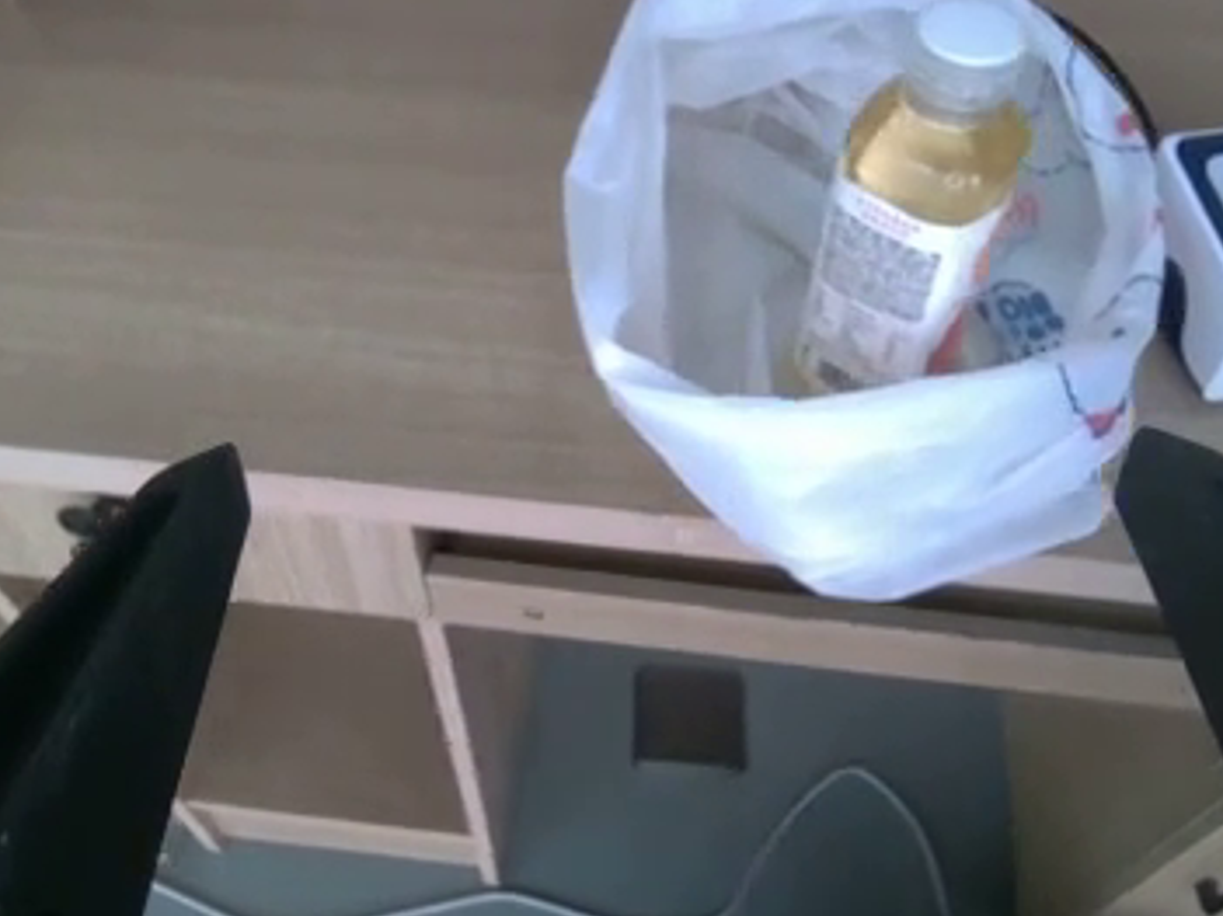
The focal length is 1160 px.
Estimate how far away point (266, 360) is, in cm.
52.5
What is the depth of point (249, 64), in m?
0.647
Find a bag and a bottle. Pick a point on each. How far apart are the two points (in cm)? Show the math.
Bag: at (900, 485), depth ≈ 40.6 cm
Bottle: at (939, 134), depth ≈ 39.6 cm
Offset in the image plane ≈ 12.1 cm
Depth offset = 40.6 - 39.6 = 1.0 cm
Straight-line distance = √(offset in the image plane² + depth offset²) = √(12.1² + 1.0²) = 12.1 cm
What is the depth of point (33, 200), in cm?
58.3
